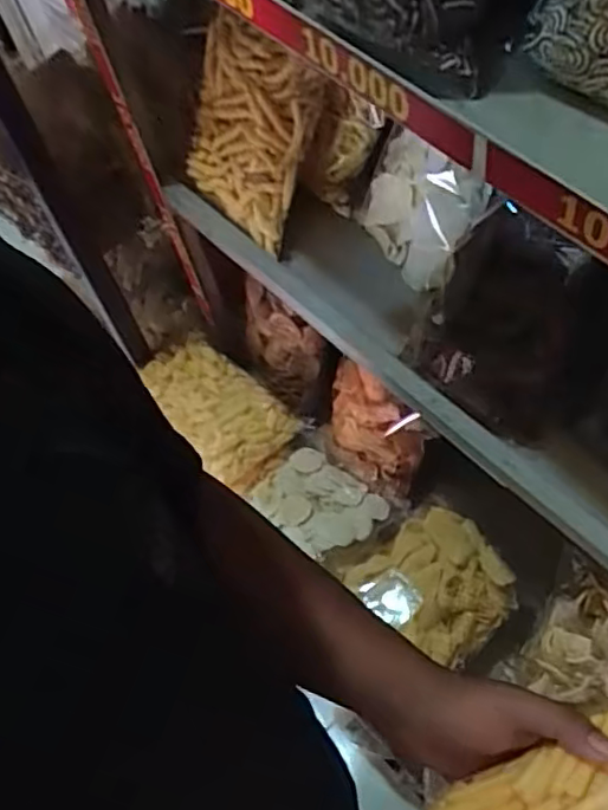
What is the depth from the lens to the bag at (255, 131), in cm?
74.5
